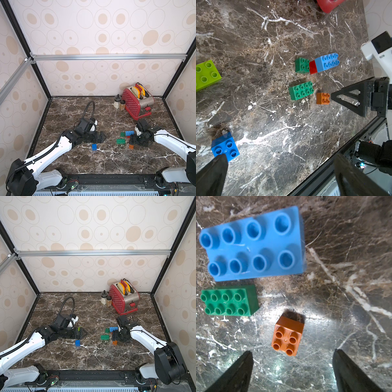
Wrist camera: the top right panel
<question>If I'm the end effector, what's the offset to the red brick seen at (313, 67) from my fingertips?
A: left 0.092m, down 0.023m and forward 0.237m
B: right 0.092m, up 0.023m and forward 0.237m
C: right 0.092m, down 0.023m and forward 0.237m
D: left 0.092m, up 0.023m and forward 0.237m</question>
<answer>B</answer>
